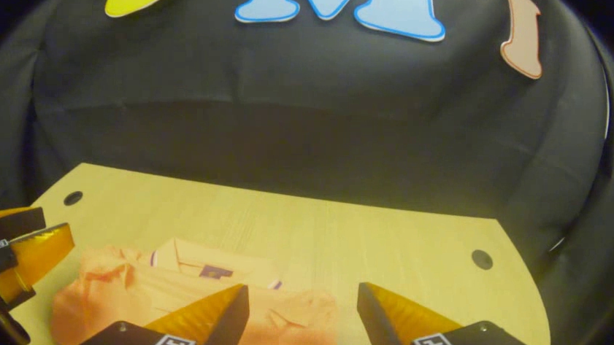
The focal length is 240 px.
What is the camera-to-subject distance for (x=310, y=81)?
1.156ft

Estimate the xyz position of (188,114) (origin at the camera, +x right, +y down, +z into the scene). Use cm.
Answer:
(-22.2, -12.8, 39.0)

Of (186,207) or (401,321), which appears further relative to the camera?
(186,207)

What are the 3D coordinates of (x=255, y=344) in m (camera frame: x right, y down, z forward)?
(-0.053, 0.200, 0.173)

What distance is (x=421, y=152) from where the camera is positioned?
388 mm

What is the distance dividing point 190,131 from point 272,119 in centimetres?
16.6

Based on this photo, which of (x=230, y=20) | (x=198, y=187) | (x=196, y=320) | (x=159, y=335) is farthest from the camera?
(x=198, y=187)

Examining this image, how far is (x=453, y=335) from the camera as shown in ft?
0.188

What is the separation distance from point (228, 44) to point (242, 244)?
37.2 cm

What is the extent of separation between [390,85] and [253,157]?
279mm

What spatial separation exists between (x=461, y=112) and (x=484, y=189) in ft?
0.668

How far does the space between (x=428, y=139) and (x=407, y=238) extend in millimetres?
203

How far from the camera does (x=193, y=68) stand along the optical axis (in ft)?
1.142

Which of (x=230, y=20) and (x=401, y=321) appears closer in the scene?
(x=401, y=321)

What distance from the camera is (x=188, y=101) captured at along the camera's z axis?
37.7cm

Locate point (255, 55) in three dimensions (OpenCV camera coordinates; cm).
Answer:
(-8.4, -22.4, 33.6)

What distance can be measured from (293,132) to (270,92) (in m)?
0.087

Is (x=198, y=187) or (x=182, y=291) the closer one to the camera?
(x=182, y=291)

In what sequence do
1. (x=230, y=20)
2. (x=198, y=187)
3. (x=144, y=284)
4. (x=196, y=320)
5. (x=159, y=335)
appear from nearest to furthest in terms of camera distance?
(x=159, y=335), (x=196, y=320), (x=144, y=284), (x=230, y=20), (x=198, y=187)

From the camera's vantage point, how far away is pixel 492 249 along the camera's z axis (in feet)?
1.090

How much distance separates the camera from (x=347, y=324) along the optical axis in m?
0.213

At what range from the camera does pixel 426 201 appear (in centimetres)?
43.0

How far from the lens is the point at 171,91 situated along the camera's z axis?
368 millimetres
